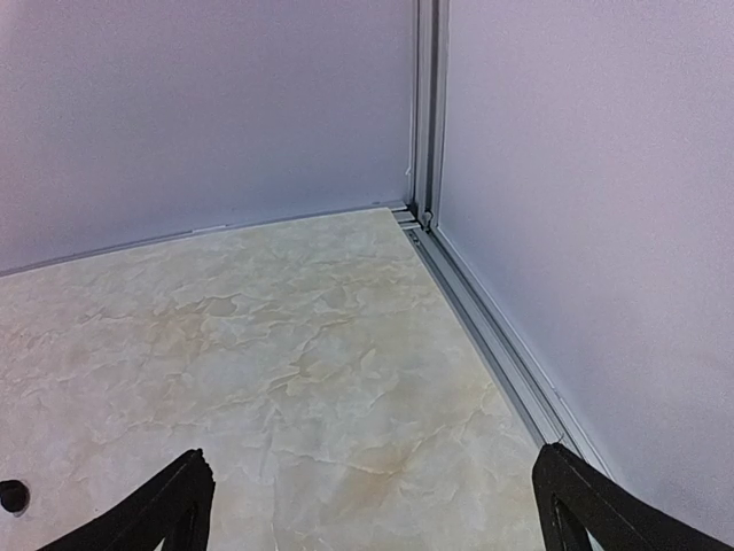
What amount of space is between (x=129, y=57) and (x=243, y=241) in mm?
244

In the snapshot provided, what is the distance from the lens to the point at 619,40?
163 mm

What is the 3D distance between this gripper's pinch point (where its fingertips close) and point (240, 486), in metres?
0.139

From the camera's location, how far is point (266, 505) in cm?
18.2

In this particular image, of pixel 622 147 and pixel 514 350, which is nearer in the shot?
pixel 622 147

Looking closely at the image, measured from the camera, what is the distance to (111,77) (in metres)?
0.321

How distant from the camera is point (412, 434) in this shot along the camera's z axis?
220 millimetres

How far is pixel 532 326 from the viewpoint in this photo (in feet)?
1.008

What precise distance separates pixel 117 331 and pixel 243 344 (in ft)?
0.405

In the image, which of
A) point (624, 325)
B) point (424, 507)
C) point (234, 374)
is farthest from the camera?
point (234, 374)

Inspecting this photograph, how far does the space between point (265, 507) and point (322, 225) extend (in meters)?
0.301

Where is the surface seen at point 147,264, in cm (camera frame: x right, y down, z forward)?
(-23.4, -1.0, 36.9)

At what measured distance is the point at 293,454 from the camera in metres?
0.209

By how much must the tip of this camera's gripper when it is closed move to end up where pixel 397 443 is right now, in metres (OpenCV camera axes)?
(0.016, 0.047, 0.122)

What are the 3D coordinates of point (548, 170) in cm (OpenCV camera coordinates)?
(13.2, -7.6, 26.0)

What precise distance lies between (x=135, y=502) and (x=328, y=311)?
249 mm

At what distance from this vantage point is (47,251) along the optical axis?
40.3 centimetres

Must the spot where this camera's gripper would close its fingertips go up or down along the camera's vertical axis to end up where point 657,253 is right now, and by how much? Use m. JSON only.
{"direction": "up", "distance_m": 0.064}

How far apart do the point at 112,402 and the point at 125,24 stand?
364mm

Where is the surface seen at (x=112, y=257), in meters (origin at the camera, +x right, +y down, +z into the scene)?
(-0.292, -0.019, 0.382)

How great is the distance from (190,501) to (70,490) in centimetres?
18.8

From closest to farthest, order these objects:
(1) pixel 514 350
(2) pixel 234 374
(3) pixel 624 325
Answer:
(3) pixel 624 325
(2) pixel 234 374
(1) pixel 514 350

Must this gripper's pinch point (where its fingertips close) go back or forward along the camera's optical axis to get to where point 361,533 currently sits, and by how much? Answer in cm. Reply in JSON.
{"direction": "forward", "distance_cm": 7.7}

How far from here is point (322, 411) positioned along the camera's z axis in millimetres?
234

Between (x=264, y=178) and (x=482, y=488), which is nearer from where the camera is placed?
(x=482, y=488)

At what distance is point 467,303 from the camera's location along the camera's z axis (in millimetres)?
336

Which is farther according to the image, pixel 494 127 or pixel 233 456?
pixel 494 127
